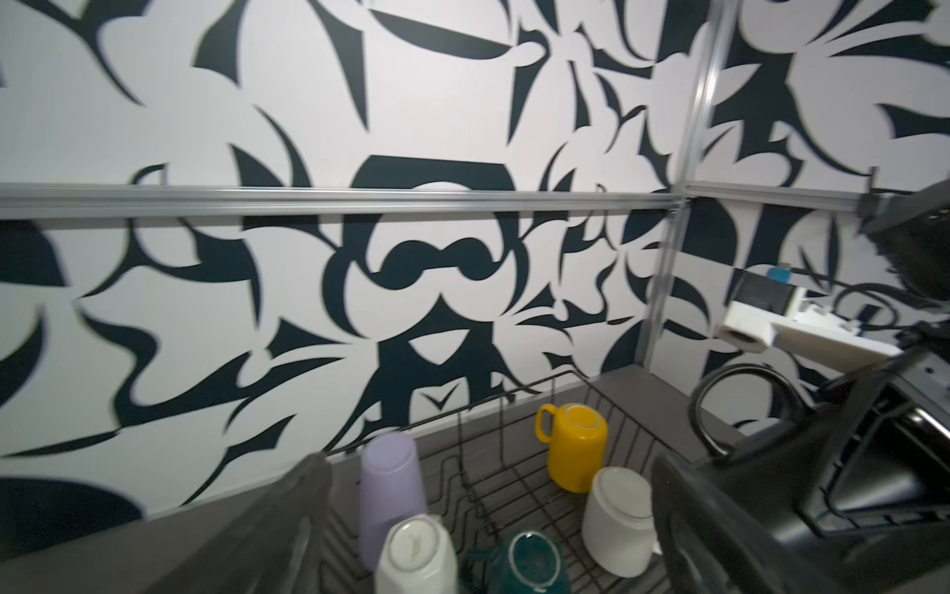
Question: With the white mug at (618, 533) as the fixed target, is the yellow mug at (579, 431) moved down or up in the image?
Answer: down

Question: The glossy teal ceramic mug at (526, 568) stays put; to reach it, must the yellow mug at (579, 431) move farther from the camera or closer to it?
Answer: closer

Question: In the displayed image, does the yellow mug at (579, 431) lie down or up relative to the glossy teal ceramic mug at (526, 568)?
Answer: up

Question: Which direction should the gripper move sideways to give the white mug at (618, 533) a wide berth?
Answer: left

Question: If the glossy teal ceramic mug at (526, 568) stays perfectly still, does the gripper have to move to the right to line up with it?
Answer: yes

Question: Which direction in the image should the yellow mug at (579, 431) move to be in line with the gripper? Say right or left.
Answer: left

